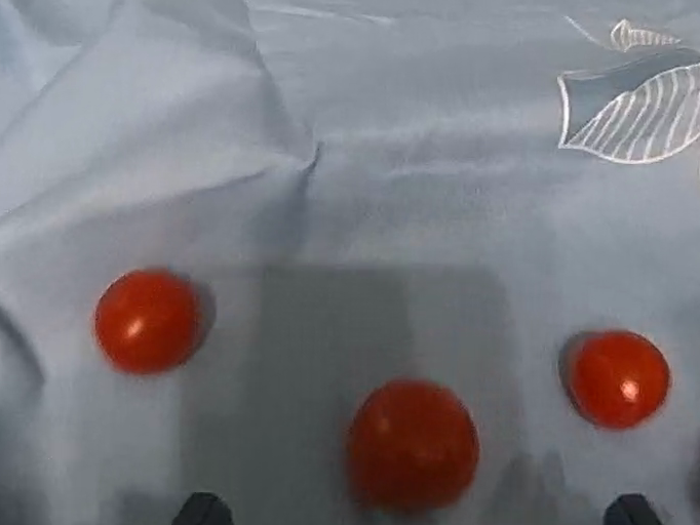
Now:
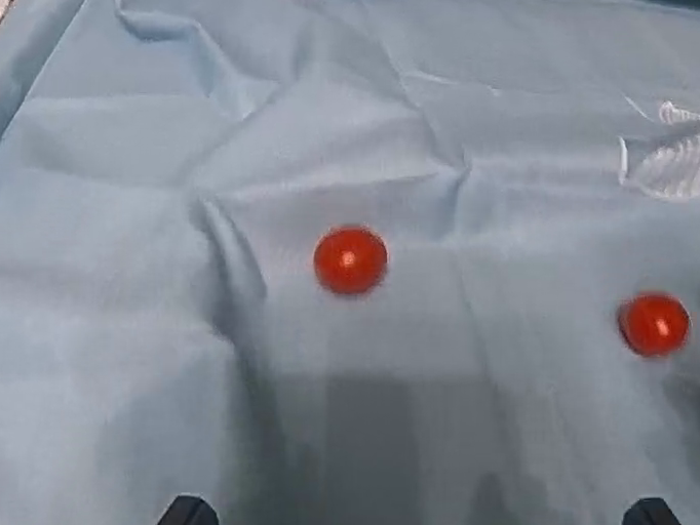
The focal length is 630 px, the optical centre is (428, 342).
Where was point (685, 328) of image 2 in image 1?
[663, 385]
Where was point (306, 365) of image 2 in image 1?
[94, 498]
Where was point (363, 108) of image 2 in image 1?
[176, 71]
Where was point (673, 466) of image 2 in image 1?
out of view
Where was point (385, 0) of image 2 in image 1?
out of view
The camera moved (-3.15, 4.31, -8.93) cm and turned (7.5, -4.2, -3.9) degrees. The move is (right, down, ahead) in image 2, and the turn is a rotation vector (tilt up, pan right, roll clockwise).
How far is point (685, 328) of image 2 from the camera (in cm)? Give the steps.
Same point in image 1: (663, 385)
Lens distortion: too large to triangulate
Estimated depth ≈ 24.3 cm
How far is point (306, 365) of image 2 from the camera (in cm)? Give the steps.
Same point in image 1: (94, 498)
Lens distortion: too large to triangulate
Estimated depth ≈ 22.7 cm
